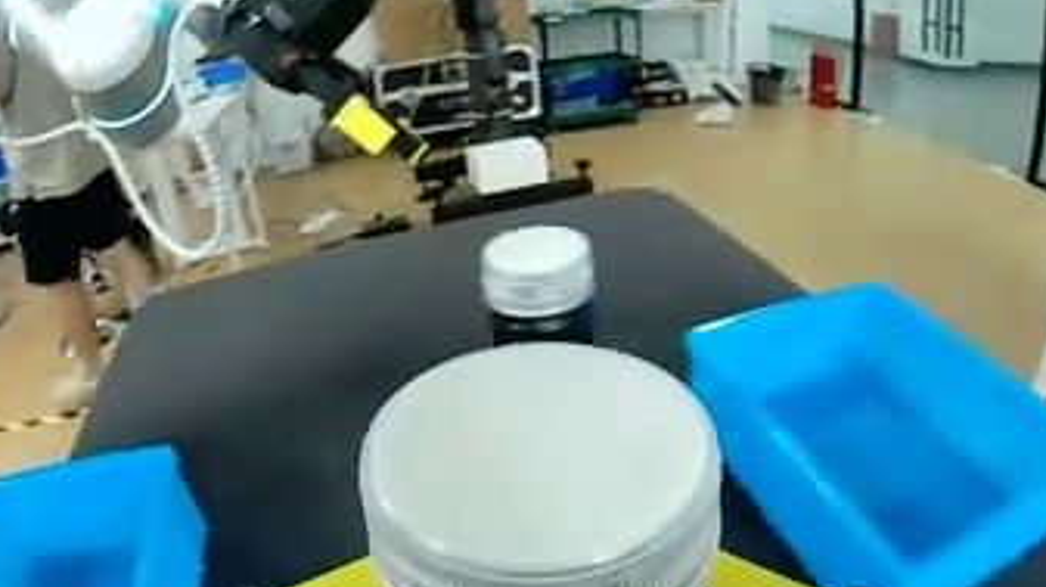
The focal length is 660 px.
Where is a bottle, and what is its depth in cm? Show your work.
Pixel: (538, 271)
Edges: (482, 288), (594, 284)
Apparent span = √((594 - 482)² + (288 - 284)²) = 112 px
Real span ≈ 4.1 cm
Distance = focal length · real span / apparent span = 660 · 4.1 / 112 = 24.2 cm
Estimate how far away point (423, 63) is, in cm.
351.7
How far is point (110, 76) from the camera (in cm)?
41.7
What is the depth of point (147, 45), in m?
0.435
